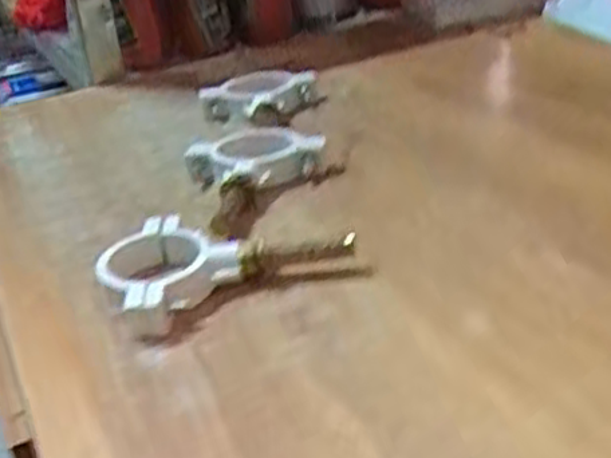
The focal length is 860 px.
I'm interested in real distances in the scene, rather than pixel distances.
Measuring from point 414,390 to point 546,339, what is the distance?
2.42 inches

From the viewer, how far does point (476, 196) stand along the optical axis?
18.92 inches

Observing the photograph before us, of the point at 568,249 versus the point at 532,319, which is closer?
the point at 532,319

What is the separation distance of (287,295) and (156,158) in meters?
0.255

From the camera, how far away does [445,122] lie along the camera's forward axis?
0.602m

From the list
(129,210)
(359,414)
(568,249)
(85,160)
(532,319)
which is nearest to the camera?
(359,414)

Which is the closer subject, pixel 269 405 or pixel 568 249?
pixel 269 405

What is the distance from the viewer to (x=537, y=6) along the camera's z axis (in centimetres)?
82.0

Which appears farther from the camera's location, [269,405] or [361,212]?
[361,212]

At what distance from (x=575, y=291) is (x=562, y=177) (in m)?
0.135

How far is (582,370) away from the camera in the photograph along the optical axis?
34.1 centimetres

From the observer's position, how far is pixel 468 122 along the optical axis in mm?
600

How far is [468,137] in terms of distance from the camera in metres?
0.574

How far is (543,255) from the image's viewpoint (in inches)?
16.81

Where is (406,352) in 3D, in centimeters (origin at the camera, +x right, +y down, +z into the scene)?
(4.2, 5.2, 36.1)

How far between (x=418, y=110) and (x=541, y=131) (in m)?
0.091

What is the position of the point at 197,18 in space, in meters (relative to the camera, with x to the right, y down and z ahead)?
(-0.103, -0.202, 0.817)

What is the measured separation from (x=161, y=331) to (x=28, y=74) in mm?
1100

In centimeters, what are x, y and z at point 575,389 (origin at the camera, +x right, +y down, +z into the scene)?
(10.2, 6.1, 32.9)

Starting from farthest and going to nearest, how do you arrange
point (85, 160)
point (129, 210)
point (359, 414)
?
point (85, 160)
point (129, 210)
point (359, 414)

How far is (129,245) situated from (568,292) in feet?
0.713

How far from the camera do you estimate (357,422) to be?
1.087ft

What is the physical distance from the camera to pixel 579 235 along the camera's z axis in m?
0.451
